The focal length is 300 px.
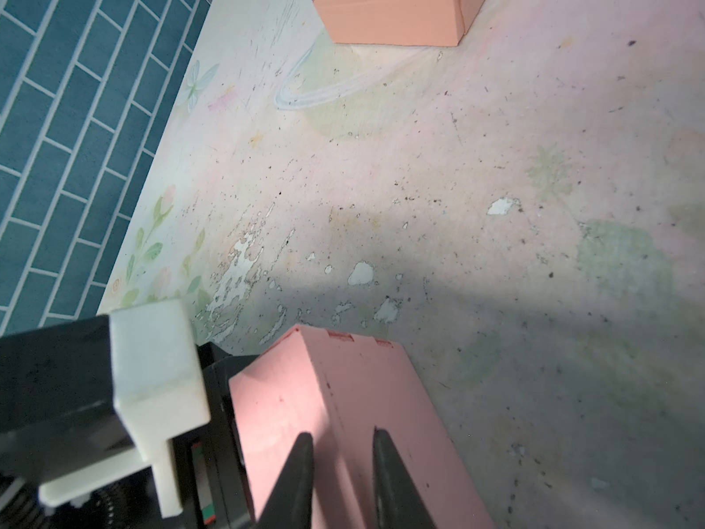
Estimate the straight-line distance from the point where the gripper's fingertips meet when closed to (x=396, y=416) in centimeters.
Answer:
4.6

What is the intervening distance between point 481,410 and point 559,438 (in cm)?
3.5

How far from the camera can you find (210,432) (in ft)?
0.427

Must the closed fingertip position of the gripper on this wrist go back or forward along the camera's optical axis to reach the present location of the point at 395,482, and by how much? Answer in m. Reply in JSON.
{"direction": "back", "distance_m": 0.021}

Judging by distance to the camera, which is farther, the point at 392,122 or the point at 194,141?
the point at 194,141

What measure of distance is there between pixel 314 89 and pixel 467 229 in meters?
0.232

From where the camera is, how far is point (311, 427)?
96 millimetres

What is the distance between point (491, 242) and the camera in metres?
0.188

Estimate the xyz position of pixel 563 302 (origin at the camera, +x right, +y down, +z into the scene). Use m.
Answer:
(0.110, 0.019, 0.161)

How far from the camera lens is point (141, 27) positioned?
1.787 ft

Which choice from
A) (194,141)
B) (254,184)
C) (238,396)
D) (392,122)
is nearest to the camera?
(238,396)

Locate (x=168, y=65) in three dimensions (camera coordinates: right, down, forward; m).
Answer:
(-0.363, -0.366, 0.586)

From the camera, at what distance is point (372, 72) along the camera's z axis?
28.5 centimetres

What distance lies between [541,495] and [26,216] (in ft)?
2.276

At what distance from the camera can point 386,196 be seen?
237 mm

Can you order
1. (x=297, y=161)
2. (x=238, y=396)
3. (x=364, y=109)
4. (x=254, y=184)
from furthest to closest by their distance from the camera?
(x=254, y=184) > (x=297, y=161) > (x=364, y=109) > (x=238, y=396)

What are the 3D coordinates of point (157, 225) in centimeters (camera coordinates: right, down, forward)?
(-29.8, -5.5, 44.4)

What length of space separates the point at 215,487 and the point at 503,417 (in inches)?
5.63

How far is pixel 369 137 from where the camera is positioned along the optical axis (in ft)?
0.869

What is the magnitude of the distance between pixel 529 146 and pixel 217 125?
0.400m

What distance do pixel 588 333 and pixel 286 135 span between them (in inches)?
12.06

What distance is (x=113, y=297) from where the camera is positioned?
0.459 meters

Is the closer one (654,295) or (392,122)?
(654,295)

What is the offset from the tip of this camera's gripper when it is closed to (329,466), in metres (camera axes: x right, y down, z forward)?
(-0.002, 0.003, -0.004)

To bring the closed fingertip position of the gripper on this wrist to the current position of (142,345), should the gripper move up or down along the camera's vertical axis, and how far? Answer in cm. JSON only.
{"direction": "up", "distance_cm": 3.3}

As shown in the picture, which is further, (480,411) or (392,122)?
(392,122)

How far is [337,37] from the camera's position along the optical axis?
31.5 cm
